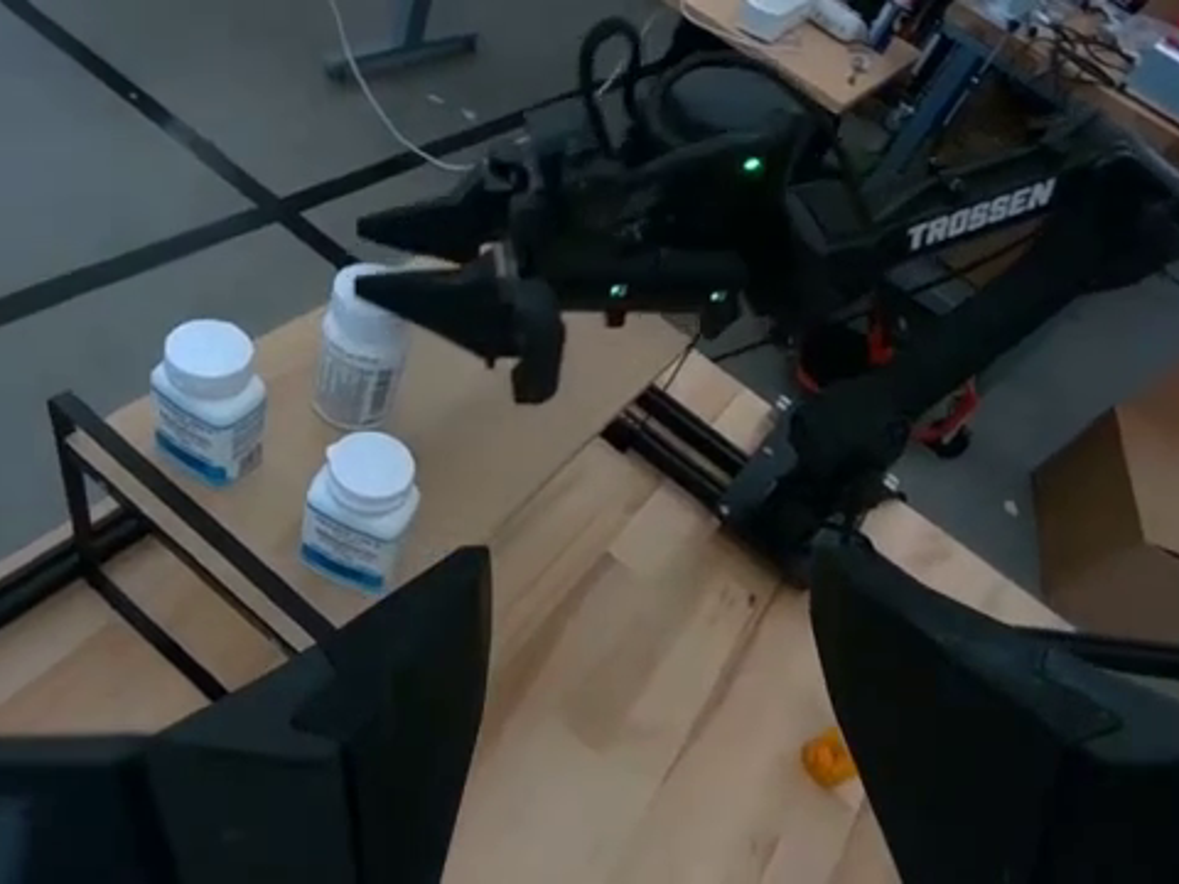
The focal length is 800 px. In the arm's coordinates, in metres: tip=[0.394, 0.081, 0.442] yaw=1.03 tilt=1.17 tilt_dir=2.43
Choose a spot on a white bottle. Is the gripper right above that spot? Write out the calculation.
White bottle: at (359, 364)
Spot straight below the gripper: below the picture
Gap right in the picture ≈ -0.060 m
Gap up in the picture ≈ 0.281 m
Picture right, in the arm's axes = (cos(yaw), sin(yaw)) = (cos(1.03), sin(1.03)) = (0.515, 0.857)
Picture up, in the arm's axes = (-sin(yaw), cos(yaw)) = (-0.857, 0.515)
Move = gap right × picture right + gap up × picture up = -0.060 × (0.515, 0.857) + 0.281 × (-0.857, 0.515) = (-0.272, 0.093) m
Goal = tip + move = (0.394, 0.081) + (-0.272, 0.093) = (0.122, 0.174) m
Distance to move = √((-0.272)² + 0.093²) = 0.287 m
Lined up (within 0.02 m)? 0.287 ≥ 0.02, so no
